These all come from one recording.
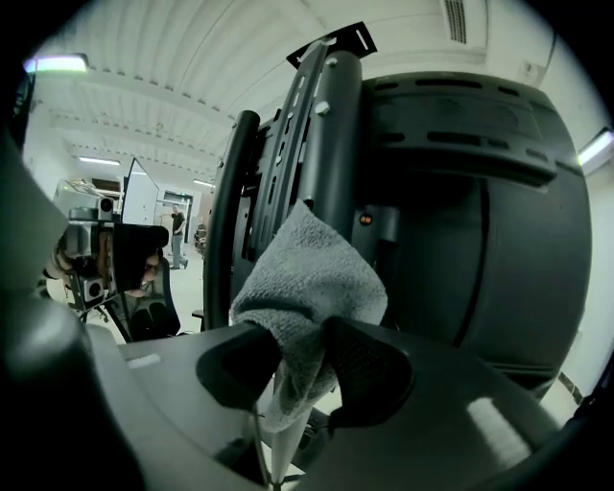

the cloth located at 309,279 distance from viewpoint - 88 mm.
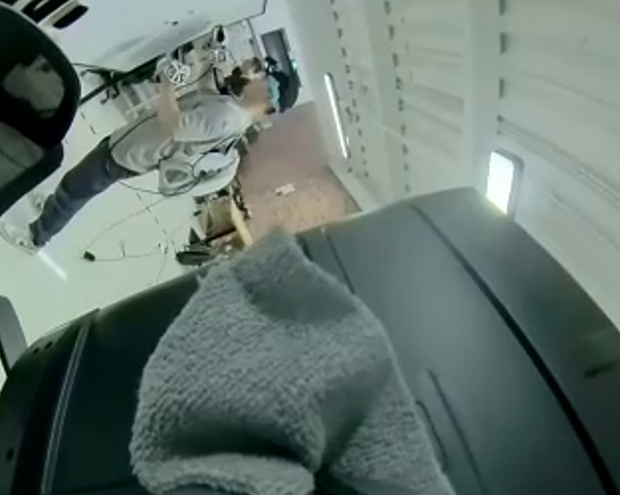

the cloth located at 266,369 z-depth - 96 mm.
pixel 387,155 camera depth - 3721 mm.
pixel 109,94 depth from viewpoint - 2977 mm.
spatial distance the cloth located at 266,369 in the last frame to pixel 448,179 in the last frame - 2871 mm.
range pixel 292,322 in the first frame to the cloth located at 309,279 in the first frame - 28 mm.
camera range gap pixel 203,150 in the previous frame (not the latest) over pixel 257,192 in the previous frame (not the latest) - 2185 mm.
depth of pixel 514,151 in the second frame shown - 1747 mm.
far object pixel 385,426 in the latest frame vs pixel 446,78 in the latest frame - Pixel 446,78 in the latest frame.
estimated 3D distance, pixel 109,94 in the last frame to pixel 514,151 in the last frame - 3878 mm.
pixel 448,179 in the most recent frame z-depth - 2594 mm.
